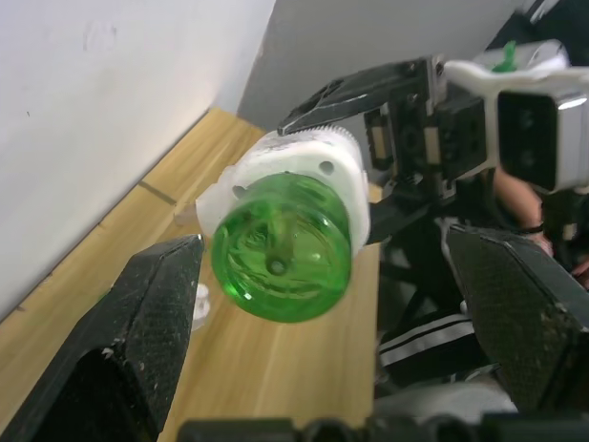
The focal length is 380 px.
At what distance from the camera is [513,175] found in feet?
0.544

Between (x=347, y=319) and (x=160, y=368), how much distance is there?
0.354 metres

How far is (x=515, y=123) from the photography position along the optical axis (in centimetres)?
15.7

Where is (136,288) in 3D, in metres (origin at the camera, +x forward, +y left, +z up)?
(0.071, 0.030, -0.013)

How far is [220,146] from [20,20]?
34.2cm

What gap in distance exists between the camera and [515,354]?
0.243 ft

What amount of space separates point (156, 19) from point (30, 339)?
253mm

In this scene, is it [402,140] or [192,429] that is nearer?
[192,429]

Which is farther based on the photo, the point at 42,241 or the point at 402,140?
the point at 42,241

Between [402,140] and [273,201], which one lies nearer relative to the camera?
[273,201]

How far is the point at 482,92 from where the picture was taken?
0.170 meters

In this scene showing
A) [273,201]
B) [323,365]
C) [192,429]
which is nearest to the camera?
[192,429]

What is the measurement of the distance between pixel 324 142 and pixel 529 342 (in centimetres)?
8.6

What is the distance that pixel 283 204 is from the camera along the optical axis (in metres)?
0.110

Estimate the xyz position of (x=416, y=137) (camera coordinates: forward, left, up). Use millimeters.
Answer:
(177, -57, 39)

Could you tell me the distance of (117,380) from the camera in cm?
6.2

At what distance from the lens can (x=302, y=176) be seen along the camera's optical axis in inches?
5.16

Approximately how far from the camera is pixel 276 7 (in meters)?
0.636

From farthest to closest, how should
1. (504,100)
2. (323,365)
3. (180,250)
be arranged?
1. (323,365)
2. (504,100)
3. (180,250)

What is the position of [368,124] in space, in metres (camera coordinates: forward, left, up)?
(0.188, -0.037, 0.048)

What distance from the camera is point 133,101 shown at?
12.41 inches

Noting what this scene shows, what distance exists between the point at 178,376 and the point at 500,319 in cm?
6.9

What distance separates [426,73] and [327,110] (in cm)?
5.1
